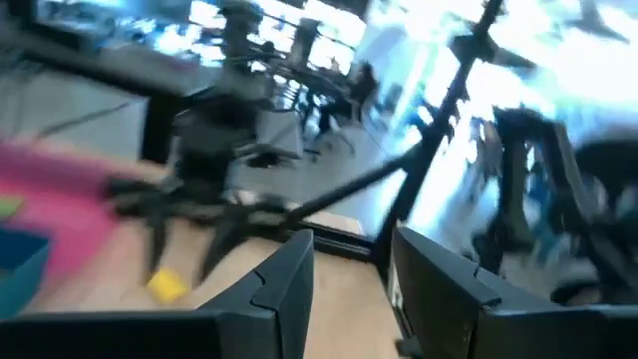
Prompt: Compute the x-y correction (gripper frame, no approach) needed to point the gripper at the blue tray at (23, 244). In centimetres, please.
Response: 33.4 cm left / 12.6 cm down

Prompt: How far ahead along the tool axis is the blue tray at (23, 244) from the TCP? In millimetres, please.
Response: about 205 mm

